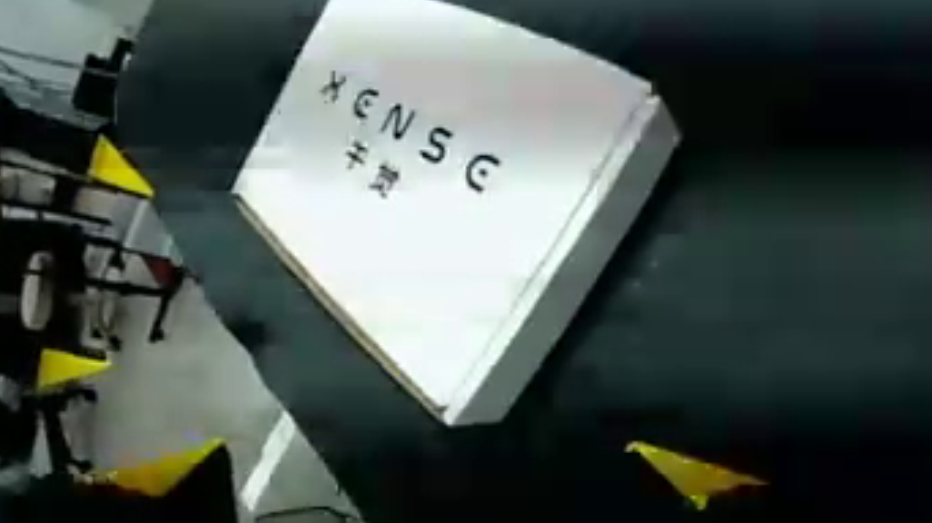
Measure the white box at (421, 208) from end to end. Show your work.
True size ≈ 15.1 cm
Edges: (349, 329), (528, 30)
Apparent size = √((528 - 349)² + (329 - 30)²) = 348 px
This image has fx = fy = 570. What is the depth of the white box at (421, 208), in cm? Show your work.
Depth = focal length × true size / apparent size = 570 × 15.1 / 348 = 24.7 cm
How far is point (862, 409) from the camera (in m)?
0.15
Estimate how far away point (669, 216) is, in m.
0.21
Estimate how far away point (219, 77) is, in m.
0.47
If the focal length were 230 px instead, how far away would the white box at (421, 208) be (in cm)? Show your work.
Depth = focal length × true size / apparent size = 230 × 15.1 / 348 = 10.0 cm
